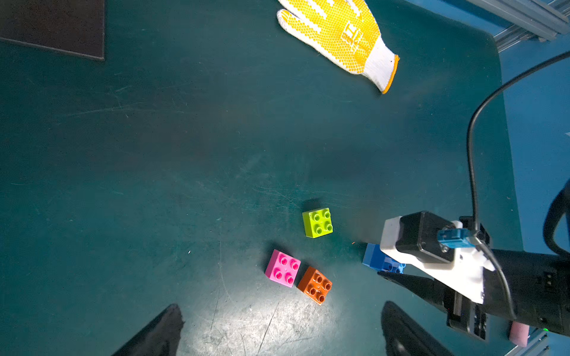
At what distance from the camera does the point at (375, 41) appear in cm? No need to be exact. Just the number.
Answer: 32
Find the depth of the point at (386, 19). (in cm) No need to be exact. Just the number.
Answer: 35
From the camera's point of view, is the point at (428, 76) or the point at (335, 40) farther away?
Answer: point at (428, 76)
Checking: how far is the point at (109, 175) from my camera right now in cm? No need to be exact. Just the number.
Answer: 19
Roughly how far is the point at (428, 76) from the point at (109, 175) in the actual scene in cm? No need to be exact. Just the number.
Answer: 52
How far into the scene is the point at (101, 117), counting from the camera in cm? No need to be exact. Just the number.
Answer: 19
